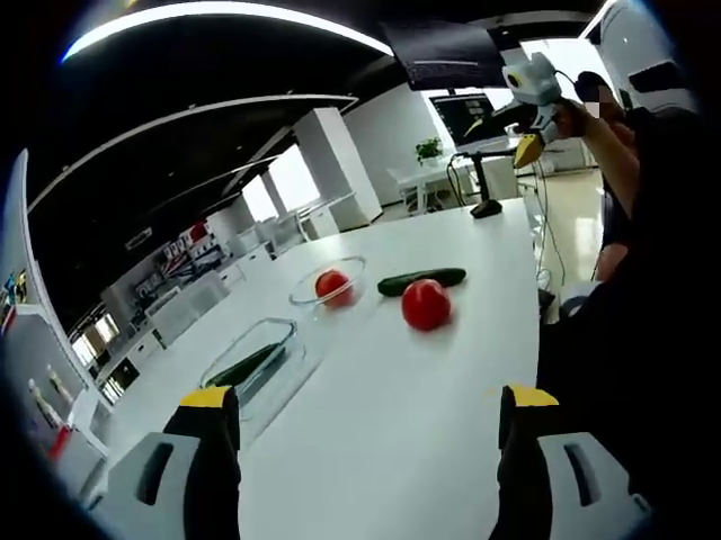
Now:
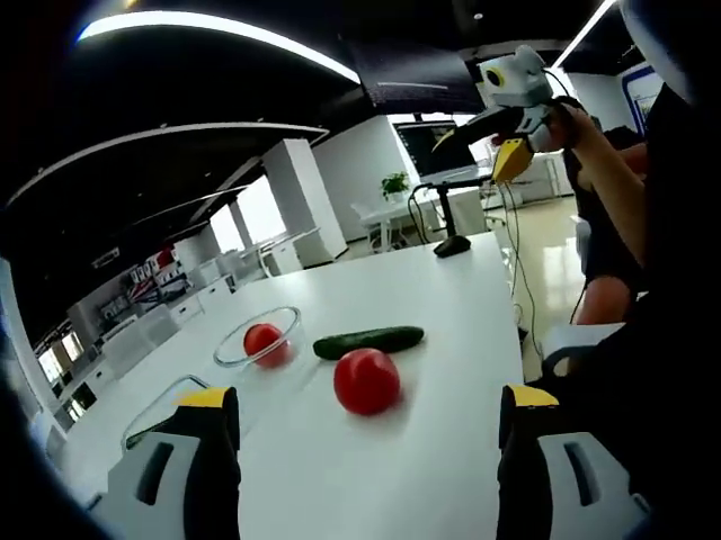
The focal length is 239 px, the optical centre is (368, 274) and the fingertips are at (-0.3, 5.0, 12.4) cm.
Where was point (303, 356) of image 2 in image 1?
[366, 296]
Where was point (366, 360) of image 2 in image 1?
[427, 287]
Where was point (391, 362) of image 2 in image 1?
[444, 292]
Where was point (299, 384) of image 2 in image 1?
[365, 316]
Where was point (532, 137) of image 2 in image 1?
[543, 132]
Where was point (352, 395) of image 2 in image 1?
[416, 314]
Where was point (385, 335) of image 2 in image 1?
[437, 273]
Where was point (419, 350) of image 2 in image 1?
[462, 288]
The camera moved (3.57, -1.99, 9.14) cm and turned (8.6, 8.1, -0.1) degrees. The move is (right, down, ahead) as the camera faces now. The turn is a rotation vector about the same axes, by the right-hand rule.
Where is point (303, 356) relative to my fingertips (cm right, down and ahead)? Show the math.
Match in image 1: (366, 296)
Lens distortion: too large to triangulate
Depth ≈ 35.8 cm
Right of the camera ≈ -10.5 cm
Down from the camera ≈ 13.2 cm
From the fingertips = (right, down, depth) - fingertips = (-10.5, 13.2, 35.8) - (-0.3, 5.0, 12.4) = (-10.2, 8.2, 23.4) cm
Is that point where the fingertips would close? no
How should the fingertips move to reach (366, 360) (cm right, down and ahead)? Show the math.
Match in image 1: (427, 287)
Lens distortion: too large to triangulate
Depth ≈ 21.5 cm
Right of the camera ≈ -0.2 cm
Down from the camera ≈ 8.1 cm
From the fingertips = (right, down, depth) - fingertips = (-0.2, 8.1, 21.5) - (-0.3, 5.0, 12.4) = (0.1, 3.1, 9.1) cm
Is that point where the fingertips would close? no
